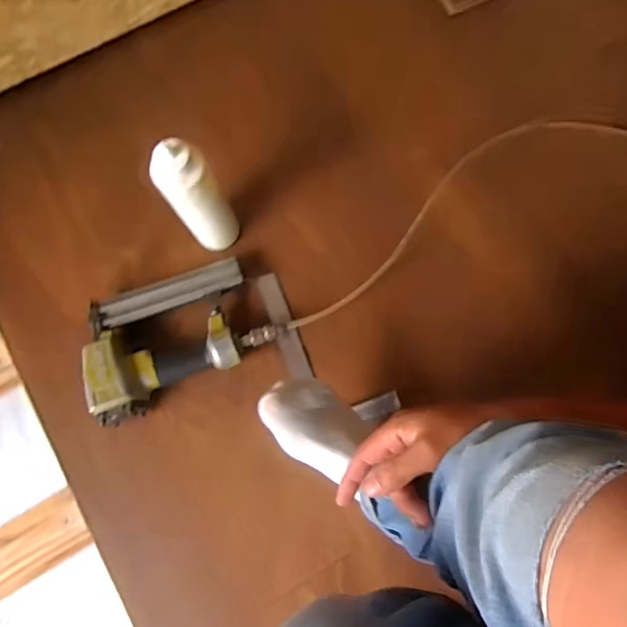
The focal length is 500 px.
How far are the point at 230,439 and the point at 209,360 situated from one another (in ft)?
0.364

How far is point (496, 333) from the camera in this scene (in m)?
0.793

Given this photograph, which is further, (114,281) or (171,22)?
(171,22)

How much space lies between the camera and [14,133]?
82.3cm

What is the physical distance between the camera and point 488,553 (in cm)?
24.6

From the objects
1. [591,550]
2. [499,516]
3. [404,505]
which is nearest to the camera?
[591,550]

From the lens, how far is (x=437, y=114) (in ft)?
2.509

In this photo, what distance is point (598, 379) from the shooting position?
72.6 cm

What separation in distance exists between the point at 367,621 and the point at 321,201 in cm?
61.5

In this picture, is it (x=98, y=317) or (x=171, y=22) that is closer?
(x=98, y=317)

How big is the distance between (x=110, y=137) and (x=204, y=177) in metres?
0.309

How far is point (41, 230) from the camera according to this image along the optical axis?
77.4 cm

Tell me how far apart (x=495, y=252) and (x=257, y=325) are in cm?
39.2

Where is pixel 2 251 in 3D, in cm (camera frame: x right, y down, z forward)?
(-43.1, -8.3, 76.9)

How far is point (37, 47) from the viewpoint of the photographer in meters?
0.798

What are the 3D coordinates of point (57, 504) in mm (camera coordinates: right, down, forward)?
(-333, 257, 690)

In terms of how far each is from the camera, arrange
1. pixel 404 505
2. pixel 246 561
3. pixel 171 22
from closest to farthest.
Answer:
pixel 404 505 < pixel 246 561 < pixel 171 22

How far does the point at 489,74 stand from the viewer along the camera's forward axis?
0.736 m

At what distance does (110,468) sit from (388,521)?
0.391 meters

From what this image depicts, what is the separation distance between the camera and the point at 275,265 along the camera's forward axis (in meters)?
0.734

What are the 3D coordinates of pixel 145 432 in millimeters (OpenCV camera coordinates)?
(-217, 161, 686)

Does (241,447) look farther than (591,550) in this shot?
Yes

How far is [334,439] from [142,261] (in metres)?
0.402
